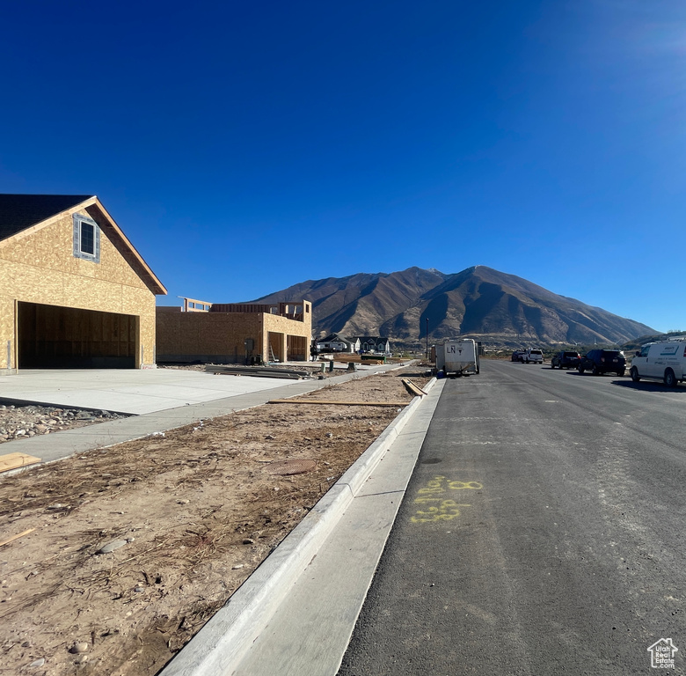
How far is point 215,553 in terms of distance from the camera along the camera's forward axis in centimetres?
376

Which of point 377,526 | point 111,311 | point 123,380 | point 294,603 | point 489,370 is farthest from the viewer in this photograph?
point 489,370

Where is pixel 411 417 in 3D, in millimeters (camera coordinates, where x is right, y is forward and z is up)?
(1760, 11828, -2055)

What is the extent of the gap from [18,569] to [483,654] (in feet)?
11.1

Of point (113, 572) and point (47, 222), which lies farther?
point (47, 222)

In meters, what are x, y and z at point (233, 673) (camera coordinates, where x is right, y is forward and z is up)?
(-0.60, 2.49, -1.82)

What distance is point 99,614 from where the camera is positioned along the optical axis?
2.90m

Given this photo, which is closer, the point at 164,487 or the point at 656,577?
the point at 656,577

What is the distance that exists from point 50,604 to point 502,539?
3.55m

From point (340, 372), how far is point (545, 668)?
29.9m

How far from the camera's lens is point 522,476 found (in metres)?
6.07

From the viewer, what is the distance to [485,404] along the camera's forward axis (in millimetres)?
14188

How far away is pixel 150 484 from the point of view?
5.63 meters

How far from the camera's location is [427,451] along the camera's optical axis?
308 inches

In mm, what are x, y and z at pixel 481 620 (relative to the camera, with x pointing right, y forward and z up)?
(880, 2912, -1797)

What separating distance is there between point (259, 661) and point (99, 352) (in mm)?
29377

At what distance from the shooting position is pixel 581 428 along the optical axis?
966cm

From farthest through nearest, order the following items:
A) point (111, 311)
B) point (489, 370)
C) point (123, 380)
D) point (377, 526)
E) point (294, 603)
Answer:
1. point (489, 370)
2. point (111, 311)
3. point (123, 380)
4. point (377, 526)
5. point (294, 603)

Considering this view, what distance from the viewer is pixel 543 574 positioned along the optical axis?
137 inches

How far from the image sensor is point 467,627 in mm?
2850

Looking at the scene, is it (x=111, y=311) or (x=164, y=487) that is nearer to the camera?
(x=164, y=487)

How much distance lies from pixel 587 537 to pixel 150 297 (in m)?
28.5

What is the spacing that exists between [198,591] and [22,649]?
998mm
